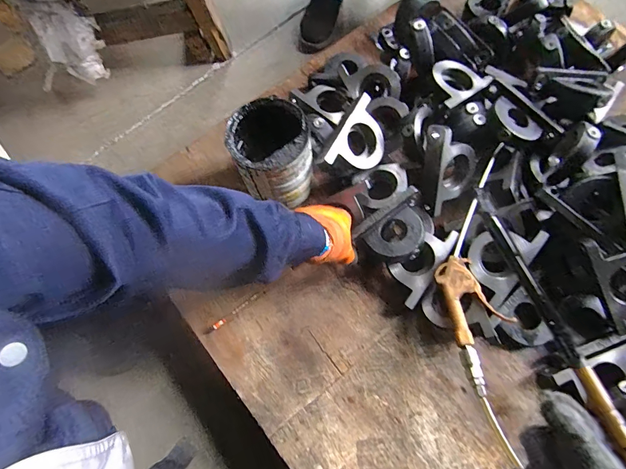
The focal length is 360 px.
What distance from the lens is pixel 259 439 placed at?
73.7cm

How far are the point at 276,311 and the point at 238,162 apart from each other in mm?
251

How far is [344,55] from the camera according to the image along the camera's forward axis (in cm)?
73.6

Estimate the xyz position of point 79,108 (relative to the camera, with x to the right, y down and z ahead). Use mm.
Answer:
(-603, -325, 963)

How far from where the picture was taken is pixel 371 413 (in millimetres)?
553

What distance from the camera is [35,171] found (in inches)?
9.37

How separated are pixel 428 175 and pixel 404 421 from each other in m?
0.411

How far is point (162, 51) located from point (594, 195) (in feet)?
3.167

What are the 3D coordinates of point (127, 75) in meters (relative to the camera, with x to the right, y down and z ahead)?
(-0.470, -0.403, 0.942)

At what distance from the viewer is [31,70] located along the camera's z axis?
3.261 feet

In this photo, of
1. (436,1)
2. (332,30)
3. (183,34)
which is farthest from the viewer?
(332,30)

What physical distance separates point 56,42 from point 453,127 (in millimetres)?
837

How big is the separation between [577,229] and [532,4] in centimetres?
44.6

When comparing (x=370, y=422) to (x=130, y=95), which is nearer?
(x=370, y=422)

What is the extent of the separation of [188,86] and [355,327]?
0.717m

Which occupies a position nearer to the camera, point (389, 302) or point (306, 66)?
point (389, 302)

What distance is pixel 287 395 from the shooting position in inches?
22.24

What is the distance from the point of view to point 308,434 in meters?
0.547

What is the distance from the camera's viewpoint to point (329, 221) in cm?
48.9

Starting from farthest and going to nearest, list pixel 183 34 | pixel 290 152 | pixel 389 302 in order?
pixel 183 34 → pixel 389 302 → pixel 290 152

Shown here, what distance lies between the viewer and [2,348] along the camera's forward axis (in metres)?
0.213

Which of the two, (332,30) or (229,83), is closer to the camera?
(229,83)

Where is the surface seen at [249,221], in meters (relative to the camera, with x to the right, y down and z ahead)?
(-0.064, -0.013, 0.370)
